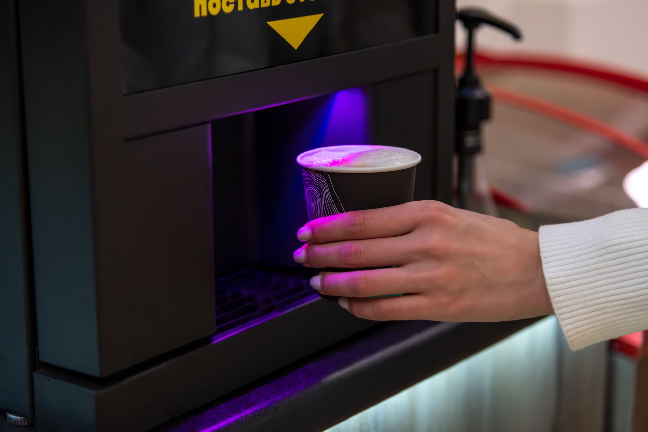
lens-to-pump nozzle at (474, 116) distance ... 94 centimetres.
depth of the black paper cup at (356, 186) ... 66 centimetres.
distance camera to the point at (202, 68) ... 63 centimetres.
the point at (51, 175) distance to camera ... 60 centimetres.
the point at (400, 307) depth (from camera) ... 68 centimetres.
the point at (477, 256) range from camera ... 69 centimetres.
direct distance the black paper cup at (356, 186)–the pump nozzle at (474, 116) ... 31 centimetres.
